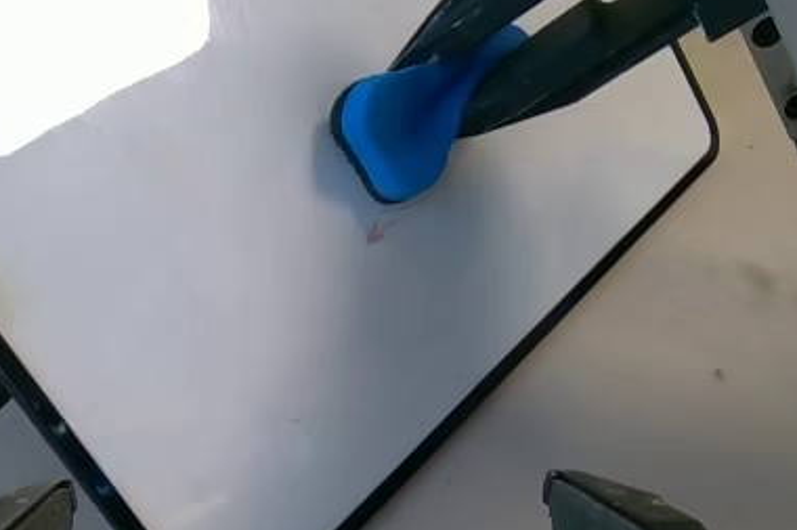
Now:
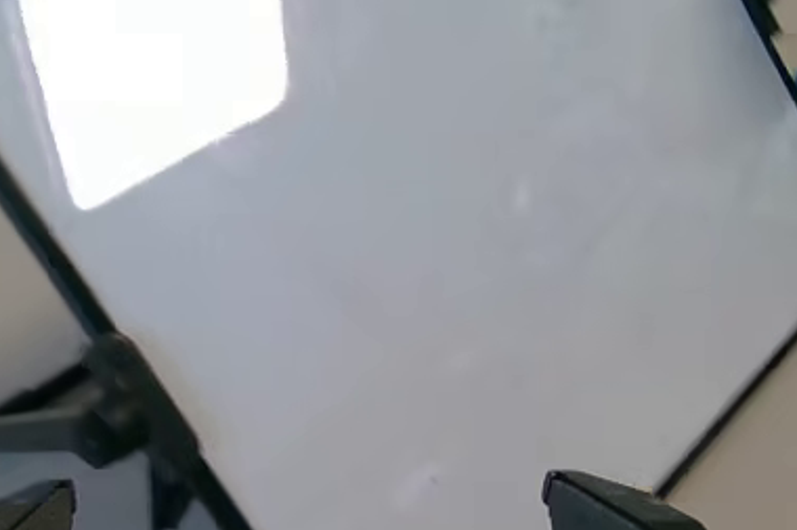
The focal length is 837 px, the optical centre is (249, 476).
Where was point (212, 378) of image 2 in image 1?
[6, 247]
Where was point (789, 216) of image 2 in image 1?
[636, 108]
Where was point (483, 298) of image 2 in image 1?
[307, 176]
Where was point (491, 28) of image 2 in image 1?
out of view
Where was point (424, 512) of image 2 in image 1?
[243, 390]
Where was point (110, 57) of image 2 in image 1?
out of view
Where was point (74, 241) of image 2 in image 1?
out of view
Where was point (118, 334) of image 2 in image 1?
out of view
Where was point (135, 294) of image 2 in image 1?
out of view
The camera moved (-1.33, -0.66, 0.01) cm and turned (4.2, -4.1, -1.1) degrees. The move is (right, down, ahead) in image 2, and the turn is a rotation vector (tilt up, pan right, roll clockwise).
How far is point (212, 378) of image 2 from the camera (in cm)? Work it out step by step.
Same point in image 1: (6, 247)
Lens distortion: small
Corrected for the turn = (6, 247) rotated by (-4.2, 4.1, 1.1) degrees = (77, 311)
Shift in x = 77 - 212 = -135 px
Pixels from centre = 77 - 249 = -172 px
Depth = (focal length * move right - pixels from centre * move ahead) / shift = (837 * (-1.33) - (-172) * 0.01) / (-135) = (-1113.21 - (-1.72)) / (-135) = -1111.49 / (-135) = 8.2 cm
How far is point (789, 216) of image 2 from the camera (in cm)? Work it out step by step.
Same point in image 1: (636, 108)
Lens distortion: small
Corrected for the turn = (636, 108) rotated by (-4.2, 4.1, 1.1) degrees = (705, 175)
Shift in x = 705 - 789 = -84 px
Pixels from centre = 705 - 249 = 456 px
Depth = (focal length * move right - pixels from centre * move ahead) / shift = (837 * (-1.33) - 456 * 0.01) / (-84) = (-1113.21 - 4.56) / (-84) = -1117.77 / (-84) = 13.3 cm
